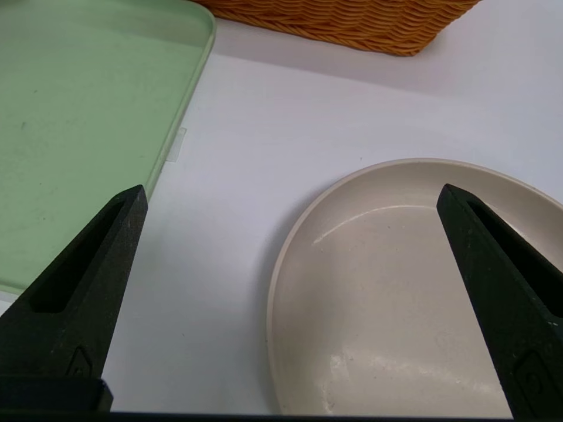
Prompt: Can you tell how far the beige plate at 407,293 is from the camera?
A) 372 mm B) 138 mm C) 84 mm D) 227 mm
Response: D

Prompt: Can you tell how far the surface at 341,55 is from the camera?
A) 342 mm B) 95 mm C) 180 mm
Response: A

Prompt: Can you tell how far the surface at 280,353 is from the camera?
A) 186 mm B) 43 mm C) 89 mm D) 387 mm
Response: A

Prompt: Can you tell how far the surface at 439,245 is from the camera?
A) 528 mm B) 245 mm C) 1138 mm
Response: B

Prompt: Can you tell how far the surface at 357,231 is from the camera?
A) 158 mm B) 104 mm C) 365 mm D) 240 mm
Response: D

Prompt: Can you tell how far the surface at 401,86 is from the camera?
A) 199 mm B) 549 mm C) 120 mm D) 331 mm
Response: D

